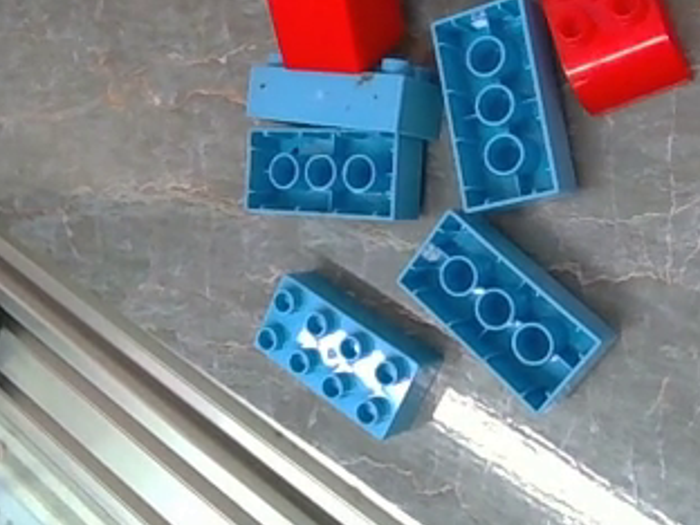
- Does the loose lego @ (490, 124) stretch wider than 6 cm? Answer in JSON.
- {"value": false}
- Before I go further, how long is the loose lego @ (490, 124)? Answer in centimeters. Answer in JSON.
- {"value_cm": 6.4}
- Could you estimate how far the loose lego @ (490, 124) is from the camera? Answer in centimeters. Answer in JSON.
- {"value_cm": 27.6}
